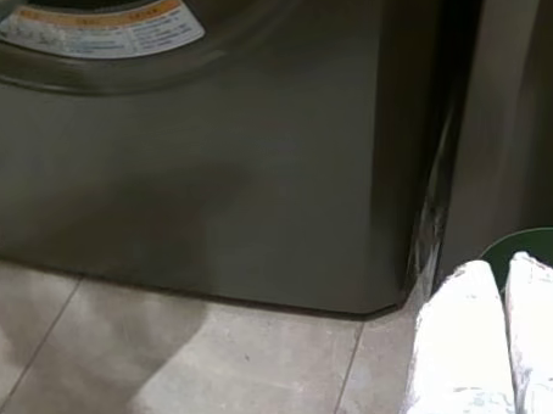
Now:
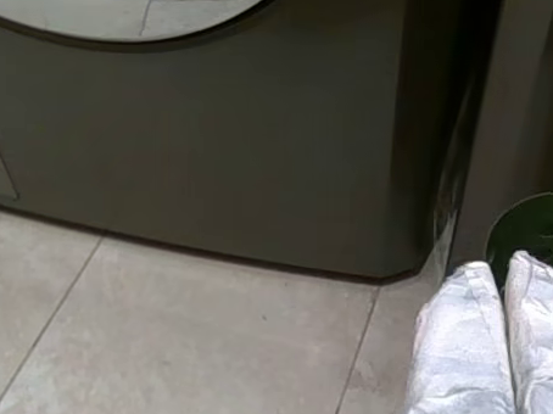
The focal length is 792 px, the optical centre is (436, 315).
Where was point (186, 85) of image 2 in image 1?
[160, 128]
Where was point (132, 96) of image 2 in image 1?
[105, 140]
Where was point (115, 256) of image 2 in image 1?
[92, 299]
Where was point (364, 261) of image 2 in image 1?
[347, 297]
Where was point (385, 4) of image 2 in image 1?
[358, 43]
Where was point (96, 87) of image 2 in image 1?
[69, 131]
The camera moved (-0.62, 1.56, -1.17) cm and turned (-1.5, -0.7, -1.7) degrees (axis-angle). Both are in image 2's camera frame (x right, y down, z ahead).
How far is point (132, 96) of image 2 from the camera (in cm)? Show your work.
Match in image 1: (105, 140)
Lens distortion: small
Without the rotation = (105, 140) rotated by (1.5, 0.7, 1.7) degrees = (120, 109)
Shift in y = 109 - 96 = 13 px
Pixels from centre = 109 - 315 = -206 px
Depth = (focal length * move down - pixels from centre * move ahead) / shift = (792 * 1.56 - (-206) * (-1.17)) / 13 = (1235.52 - 241.02) / 13 = 994.5 / 13 = 76.5 cm
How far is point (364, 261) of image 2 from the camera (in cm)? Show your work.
Match in image 1: (347, 297)
Lens distortion: small
Without the rotation = (347, 297) rotated by (1.5, 0.7, 1.7) degrees = (358, 274)
Shift in y = 274 - 261 = 13 px
Pixels from centre = 274 - 315 = -41 px
Depth = (focal length * move down - pixels from centre * move ahead) / shift = (792 * 1.56 - (-41) * (-1.17)) / 13 = (1235.52 - 47.97) / 13 = 1187.55 / 13 = 91.3 cm
